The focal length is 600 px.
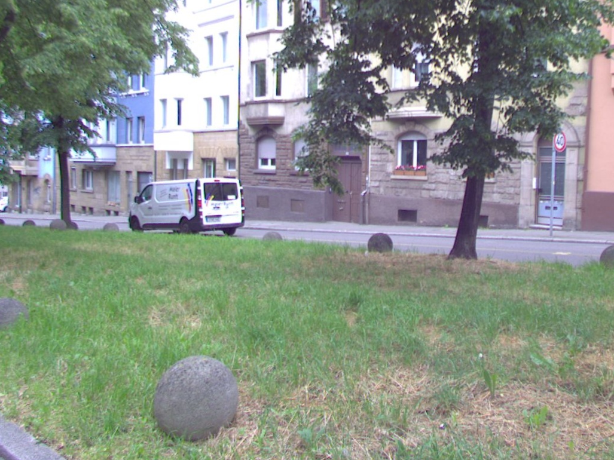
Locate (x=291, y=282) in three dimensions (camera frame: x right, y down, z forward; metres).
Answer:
(-0.17, 0.61, 7.29)

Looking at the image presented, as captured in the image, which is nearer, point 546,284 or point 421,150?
point 546,284

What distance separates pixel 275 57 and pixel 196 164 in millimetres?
26448

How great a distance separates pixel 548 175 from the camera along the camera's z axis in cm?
1840

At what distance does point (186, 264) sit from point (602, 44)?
7.10 m

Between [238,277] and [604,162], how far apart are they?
1327cm

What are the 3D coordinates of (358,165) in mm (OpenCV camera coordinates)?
(2183, -2636, 24794)

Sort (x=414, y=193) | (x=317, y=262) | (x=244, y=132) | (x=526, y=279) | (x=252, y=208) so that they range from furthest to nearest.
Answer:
(x=244, y=132) > (x=414, y=193) > (x=252, y=208) > (x=317, y=262) > (x=526, y=279)

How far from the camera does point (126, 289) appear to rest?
8025 millimetres

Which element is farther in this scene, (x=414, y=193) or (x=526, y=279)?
(x=414, y=193)

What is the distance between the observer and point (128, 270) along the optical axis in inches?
365

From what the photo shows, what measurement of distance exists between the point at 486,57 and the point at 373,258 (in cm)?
358

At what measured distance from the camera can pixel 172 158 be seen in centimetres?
3533

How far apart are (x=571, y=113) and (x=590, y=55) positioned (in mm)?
903

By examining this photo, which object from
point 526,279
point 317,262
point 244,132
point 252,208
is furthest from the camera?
point 244,132

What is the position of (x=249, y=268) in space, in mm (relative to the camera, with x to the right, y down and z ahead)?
(-849, 557, 9264)

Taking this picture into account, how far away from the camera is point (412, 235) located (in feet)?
63.0

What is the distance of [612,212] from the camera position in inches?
651

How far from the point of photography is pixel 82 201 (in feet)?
148

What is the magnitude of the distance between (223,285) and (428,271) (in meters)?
2.72

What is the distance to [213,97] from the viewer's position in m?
31.8

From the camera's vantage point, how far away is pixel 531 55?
738 cm
